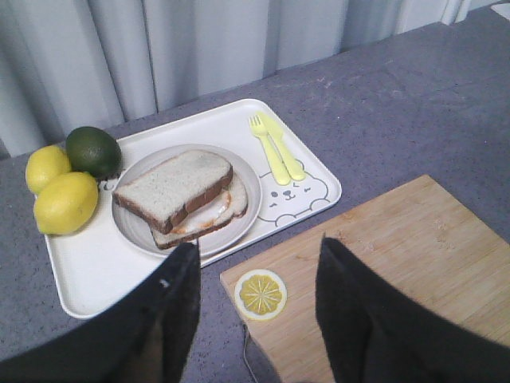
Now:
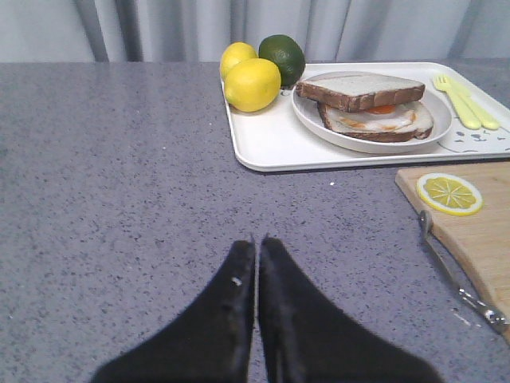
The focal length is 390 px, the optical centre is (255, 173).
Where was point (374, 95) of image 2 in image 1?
[184, 206]
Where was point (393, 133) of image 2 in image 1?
[213, 227]
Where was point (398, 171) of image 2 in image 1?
[221, 275]
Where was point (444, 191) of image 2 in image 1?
[256, 293]
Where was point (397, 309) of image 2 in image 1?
out of view
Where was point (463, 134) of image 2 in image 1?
[276, 194]
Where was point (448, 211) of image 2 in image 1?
[259, 320]
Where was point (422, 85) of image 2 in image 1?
[230, 170]
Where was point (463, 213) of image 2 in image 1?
[271, 317]
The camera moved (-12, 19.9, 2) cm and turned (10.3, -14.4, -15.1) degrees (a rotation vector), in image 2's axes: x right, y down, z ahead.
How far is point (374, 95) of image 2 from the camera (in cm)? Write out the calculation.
In image 1: (184, 206)
Lens distortion: small
Corrected for the turn = (184, 206) rotated by (-10.3, 14.4, 15.1) degrees = (266, 270)
Shift in y = 270 - 95 = 175 px
Pixels from centre = 270 - 173 = 97 px
Depth = (focal length * move down - pixels from centre * move ahead) / shift = (390 * 19.9 - 97 * 2) / 175 = (7761 - 194) / 175 = 7567 / 175 = 43.2 cm
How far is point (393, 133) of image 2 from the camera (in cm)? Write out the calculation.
In image 1: (213, 227)
Lens distortion: small
Corrected for the turn = (213, 227) rotated by (-10.3, 14.4, 15.1) degrees = (288, 300)
Shift in y = 300 - 133 = 167 px
Pixels from centre = 300 - 173 = 127 px
Depth = (focal length * move down - pixels from centre * move ahead) / shift = (390 * 19.9 - 127 * 2) / 167 = (7761 - 254) / 167 = 7507 / 167 = 45.0 cm
